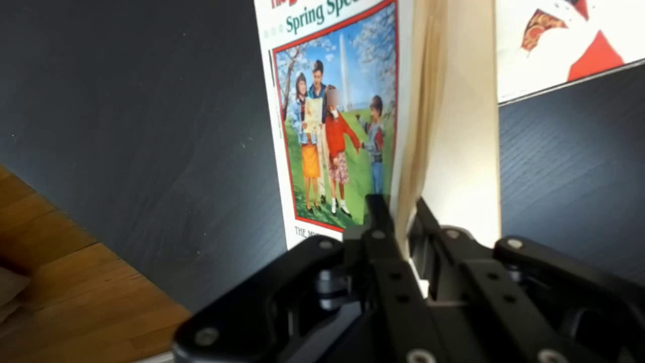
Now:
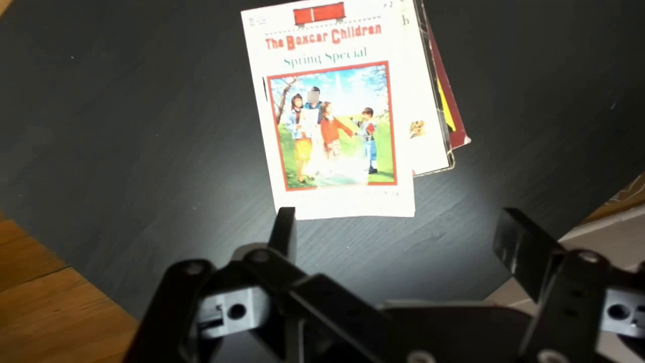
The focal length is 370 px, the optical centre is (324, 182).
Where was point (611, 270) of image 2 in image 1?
on the gripper
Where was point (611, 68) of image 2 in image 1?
out of view
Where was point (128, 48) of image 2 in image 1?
out of view
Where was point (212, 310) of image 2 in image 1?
on the gripper
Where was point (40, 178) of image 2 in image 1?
[33, 111]
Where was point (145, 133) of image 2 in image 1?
[165, 34]
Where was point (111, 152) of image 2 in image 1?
[120, 67]
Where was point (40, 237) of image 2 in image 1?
[44, 194]
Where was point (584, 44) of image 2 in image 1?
out of view
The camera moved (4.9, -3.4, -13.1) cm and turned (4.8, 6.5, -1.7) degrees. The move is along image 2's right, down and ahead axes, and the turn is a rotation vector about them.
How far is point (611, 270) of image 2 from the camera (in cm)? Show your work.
Same point in image 1: it moves with the camera, so can't triangulate
Estimated depth ≈ 11.1 cm
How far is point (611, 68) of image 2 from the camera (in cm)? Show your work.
Same point in image 1: out of view, so can't triangulate
Estimated depth ≈ 36.1 cm
